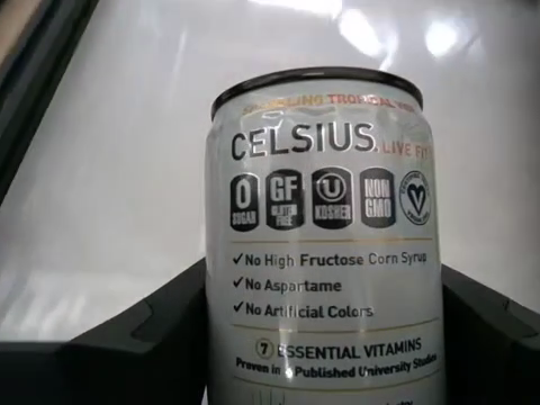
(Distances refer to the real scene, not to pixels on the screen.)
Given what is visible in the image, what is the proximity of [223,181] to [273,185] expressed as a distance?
12 millimetres

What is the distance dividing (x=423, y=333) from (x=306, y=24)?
249 mm

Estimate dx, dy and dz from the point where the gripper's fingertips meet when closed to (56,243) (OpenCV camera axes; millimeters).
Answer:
(-107, -2, 54)

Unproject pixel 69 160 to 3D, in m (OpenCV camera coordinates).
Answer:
(-0.103, -0.022, 0.186)

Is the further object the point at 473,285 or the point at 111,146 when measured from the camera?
the point at 111,146

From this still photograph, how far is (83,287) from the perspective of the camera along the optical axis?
15.6 cm

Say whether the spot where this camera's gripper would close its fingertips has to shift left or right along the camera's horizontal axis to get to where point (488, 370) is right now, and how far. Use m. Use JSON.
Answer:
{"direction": "right", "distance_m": 0.027}

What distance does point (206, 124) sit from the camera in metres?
0.208

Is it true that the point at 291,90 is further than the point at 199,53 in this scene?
No

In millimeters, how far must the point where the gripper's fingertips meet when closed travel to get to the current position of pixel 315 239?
47

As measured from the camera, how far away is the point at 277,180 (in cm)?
6.8

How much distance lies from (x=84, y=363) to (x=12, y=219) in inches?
6.36

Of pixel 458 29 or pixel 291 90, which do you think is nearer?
pixel 291 90

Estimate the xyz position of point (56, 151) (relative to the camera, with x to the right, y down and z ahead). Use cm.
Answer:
(-11.0, -2.6, 18.8)

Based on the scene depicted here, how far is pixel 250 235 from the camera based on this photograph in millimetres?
69

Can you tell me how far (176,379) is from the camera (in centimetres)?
6.3

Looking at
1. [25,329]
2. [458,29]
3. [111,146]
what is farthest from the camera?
[458,29]

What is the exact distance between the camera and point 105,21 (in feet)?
0.769

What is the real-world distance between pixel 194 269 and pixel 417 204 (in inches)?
2.17

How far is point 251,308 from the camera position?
0.067 meters

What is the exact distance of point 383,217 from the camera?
0.066 metres

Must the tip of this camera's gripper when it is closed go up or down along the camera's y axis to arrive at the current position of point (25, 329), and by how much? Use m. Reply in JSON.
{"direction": "down", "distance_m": 0.031}

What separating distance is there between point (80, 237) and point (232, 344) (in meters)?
0.125

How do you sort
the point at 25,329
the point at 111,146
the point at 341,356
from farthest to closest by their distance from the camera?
the point at 111,146 > the point at 25,329 > the point at 341,356

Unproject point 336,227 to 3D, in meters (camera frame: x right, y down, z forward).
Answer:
(0.012, 0.005, 0.065)

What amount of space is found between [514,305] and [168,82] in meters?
0.205

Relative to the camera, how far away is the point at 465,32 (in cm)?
28.3
